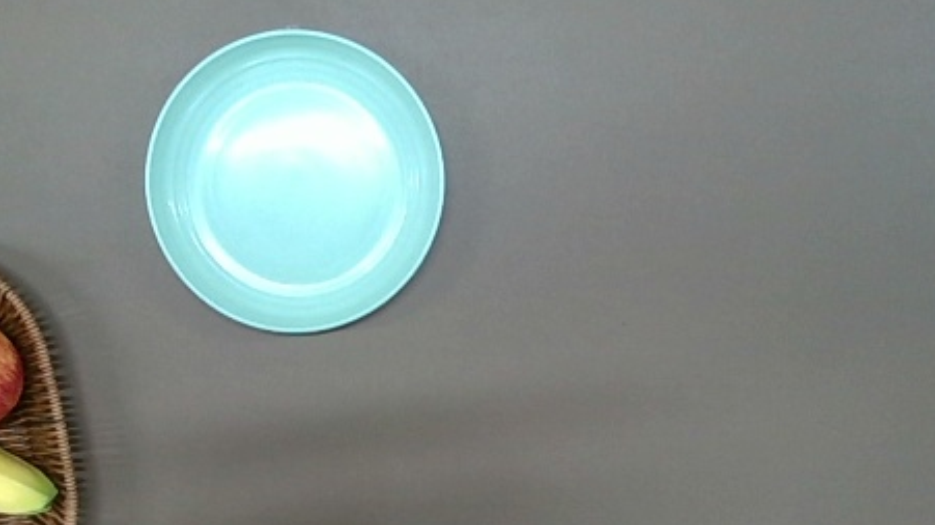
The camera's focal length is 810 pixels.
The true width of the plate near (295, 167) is 20 cm.
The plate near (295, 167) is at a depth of 55 cm.
